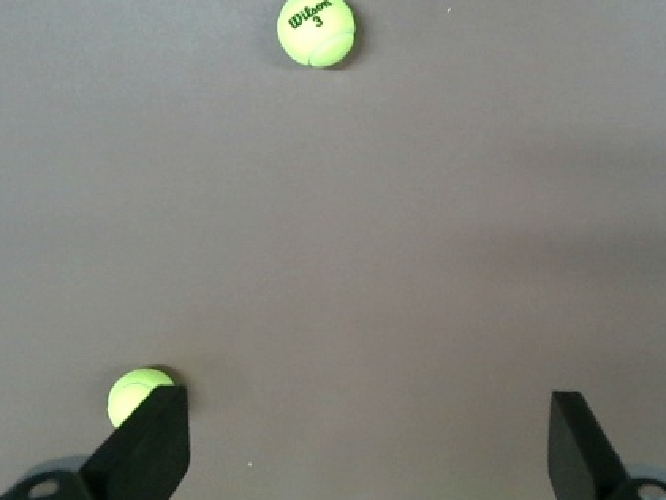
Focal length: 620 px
The ball at 317,19 — how far ahead of the fingertips along the approach axis?
a: 14.9 inches
b: 6.9 inches
-> a: 14.9 inches
how far should the hand go to the side and up or down to be in front of the ball at 317,19
a: left by 2.7 inches; down by 7.0 inches
b: left by 2.7 inches; up by 7.0 inches
c: right by 2.7 inches; down by 7.0 inches
d: right by 2.7 inches; up by 7.0 inches
-> b: left by 2.7 inches; up by 7.0 inches
